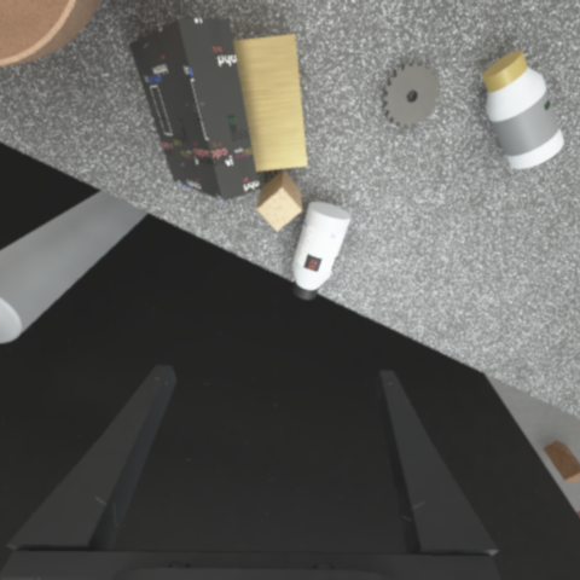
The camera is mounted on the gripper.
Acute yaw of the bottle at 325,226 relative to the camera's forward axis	14°
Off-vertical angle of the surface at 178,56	38°
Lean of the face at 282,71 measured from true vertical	90°
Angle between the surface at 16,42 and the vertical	26°
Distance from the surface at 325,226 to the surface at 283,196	57 mm
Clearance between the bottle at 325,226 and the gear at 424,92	90 mm
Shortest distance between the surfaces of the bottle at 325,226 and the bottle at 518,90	149 mm
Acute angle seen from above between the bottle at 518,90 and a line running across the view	48°
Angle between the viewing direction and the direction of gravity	34°
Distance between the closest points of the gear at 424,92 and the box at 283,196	105 mm
